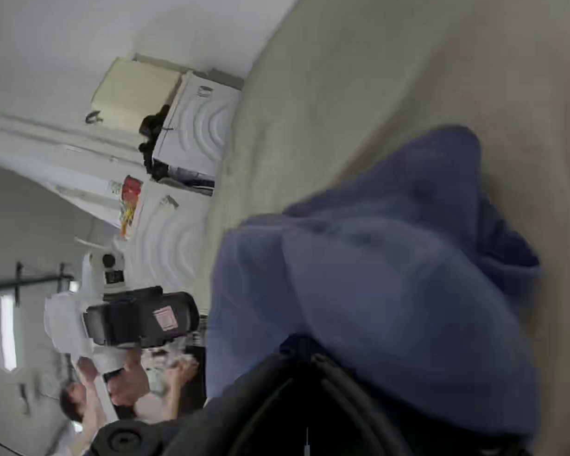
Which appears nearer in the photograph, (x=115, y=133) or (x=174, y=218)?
(x=174, y=218)

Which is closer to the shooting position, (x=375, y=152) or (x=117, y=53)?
(x=375, y=152)

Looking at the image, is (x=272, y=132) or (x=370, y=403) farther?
(x=272, y=132)

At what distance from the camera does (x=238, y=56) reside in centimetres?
124.8

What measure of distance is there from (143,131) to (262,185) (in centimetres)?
118.8

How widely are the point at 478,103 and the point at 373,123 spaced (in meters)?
0.07

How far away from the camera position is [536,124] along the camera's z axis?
0.187ft

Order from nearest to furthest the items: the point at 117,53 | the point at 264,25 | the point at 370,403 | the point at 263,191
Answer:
the point at 370,403, the point at 263,191, the point at 264,25, the point at 117,53

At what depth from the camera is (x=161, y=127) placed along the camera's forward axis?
1.18 m

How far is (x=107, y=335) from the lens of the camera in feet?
0.59

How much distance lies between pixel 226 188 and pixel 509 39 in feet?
2.19

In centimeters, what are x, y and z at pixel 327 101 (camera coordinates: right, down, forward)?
(3.7, -11.4, 21.8)

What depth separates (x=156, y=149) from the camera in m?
1.15

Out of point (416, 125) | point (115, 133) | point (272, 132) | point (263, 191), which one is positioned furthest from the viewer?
point (115, 133)

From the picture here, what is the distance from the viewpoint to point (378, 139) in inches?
5.57

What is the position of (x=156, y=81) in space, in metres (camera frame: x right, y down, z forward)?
(-0.761, -0.830, 1.263)

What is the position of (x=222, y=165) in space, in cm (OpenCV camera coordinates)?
(-25.0, -24.5, 100.5)

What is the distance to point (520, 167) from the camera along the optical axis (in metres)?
0.06

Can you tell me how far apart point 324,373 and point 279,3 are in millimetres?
1298

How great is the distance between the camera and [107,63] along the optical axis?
4.332ft

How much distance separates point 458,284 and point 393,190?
54 millimetres

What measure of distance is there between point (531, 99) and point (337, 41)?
9.01 inches

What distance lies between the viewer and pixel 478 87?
81mm
